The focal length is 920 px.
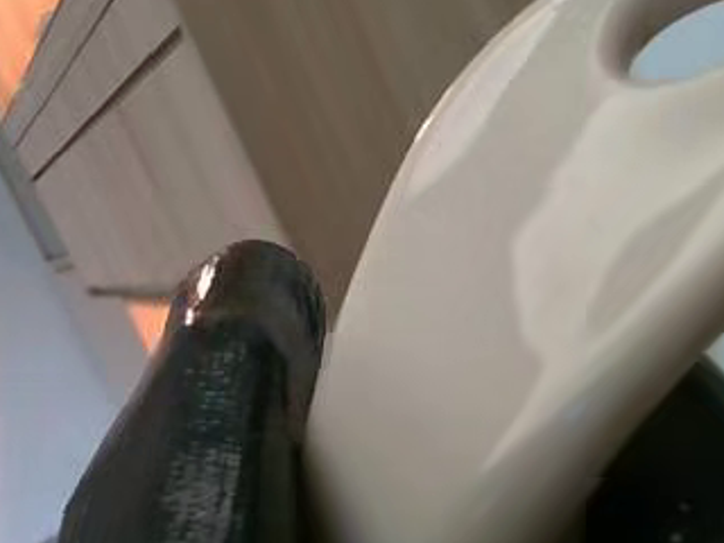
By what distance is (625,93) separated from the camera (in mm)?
64

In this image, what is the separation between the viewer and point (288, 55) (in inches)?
38.01

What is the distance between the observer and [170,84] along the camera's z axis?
3.406ft

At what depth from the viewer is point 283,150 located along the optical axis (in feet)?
3.15
